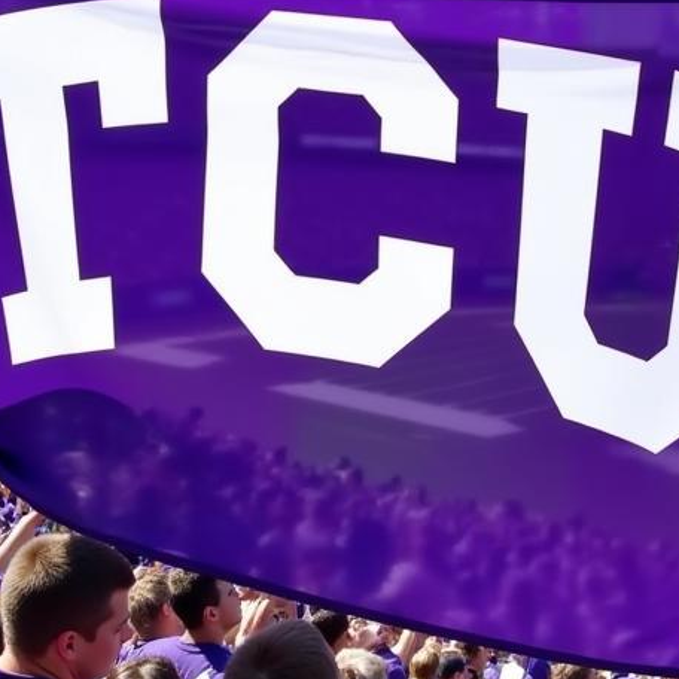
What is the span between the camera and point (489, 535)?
2.65m

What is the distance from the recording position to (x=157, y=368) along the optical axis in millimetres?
3024

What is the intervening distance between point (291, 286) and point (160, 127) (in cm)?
49

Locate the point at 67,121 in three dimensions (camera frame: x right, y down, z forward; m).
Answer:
(-0.64, -0.52, 3.11)

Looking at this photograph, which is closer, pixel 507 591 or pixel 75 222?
pixel 507 591

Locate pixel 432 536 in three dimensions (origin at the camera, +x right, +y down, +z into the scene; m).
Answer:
(0.19, 0.40, 2.70)

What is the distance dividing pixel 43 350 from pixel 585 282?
1.30 m

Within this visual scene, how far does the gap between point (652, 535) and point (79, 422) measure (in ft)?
4.44

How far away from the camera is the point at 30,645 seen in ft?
8.62

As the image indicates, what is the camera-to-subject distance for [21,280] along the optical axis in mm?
3152

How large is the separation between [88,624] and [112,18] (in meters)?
1.36

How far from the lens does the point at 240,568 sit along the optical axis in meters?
2.87

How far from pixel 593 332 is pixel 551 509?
1.17 feet

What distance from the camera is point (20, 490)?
10.1 ft

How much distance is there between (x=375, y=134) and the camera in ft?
9.22

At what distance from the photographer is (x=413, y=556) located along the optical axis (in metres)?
2.70

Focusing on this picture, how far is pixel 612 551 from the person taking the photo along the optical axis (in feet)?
8.25

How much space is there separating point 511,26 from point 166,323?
104 centimetres

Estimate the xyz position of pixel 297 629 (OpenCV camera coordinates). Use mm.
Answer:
(-73, 508, 2341)

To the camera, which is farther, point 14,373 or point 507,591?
point 14,373

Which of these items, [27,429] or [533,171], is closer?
[533,171]
